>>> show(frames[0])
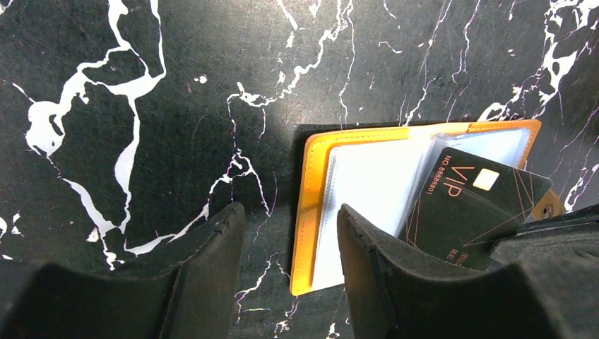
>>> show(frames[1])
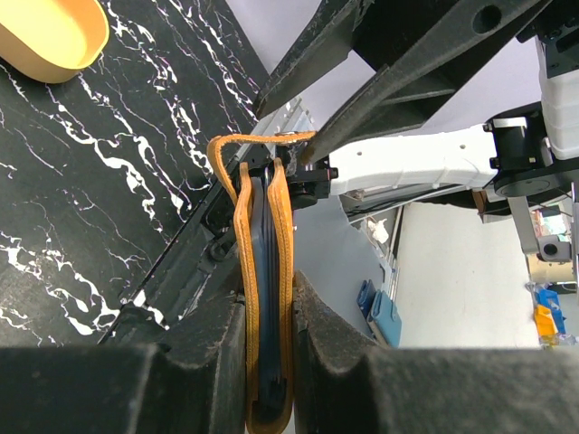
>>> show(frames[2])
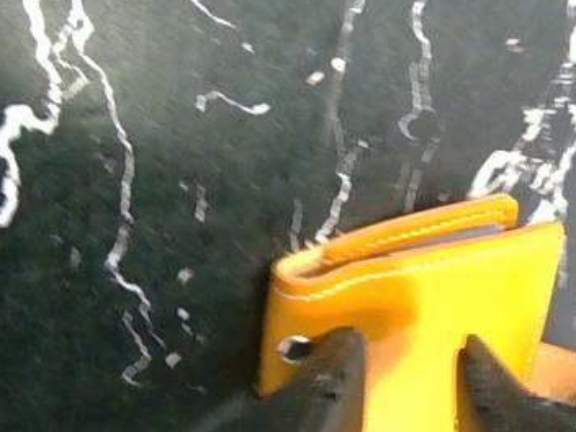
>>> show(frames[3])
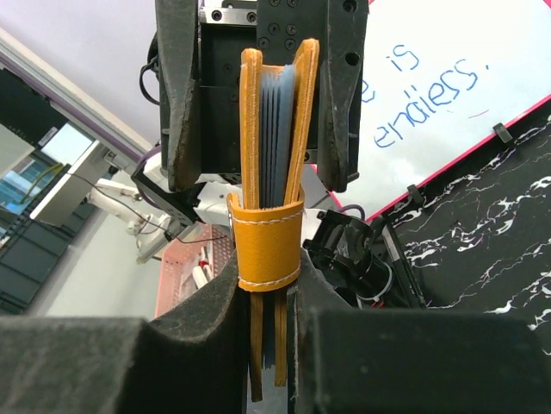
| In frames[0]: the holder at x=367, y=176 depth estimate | 0.161m. |
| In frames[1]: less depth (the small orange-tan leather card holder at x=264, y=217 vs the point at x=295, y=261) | The small orange-tan leather card holder at x=264, y=217. |
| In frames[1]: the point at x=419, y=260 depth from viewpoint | 3.020m. |
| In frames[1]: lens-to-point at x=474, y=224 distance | 3.073m. |
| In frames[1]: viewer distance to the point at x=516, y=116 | 0.460m. |
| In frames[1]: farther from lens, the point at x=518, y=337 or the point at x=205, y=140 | The point at x=518, y=337. |
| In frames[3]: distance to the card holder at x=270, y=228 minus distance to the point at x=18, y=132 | -0.730m. |
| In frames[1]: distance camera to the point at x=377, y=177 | 0.480m. |
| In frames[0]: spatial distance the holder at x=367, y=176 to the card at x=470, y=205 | 0.059m. |
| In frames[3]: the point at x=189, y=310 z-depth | 0.082m. |
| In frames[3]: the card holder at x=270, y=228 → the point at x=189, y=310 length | 0.028m. |
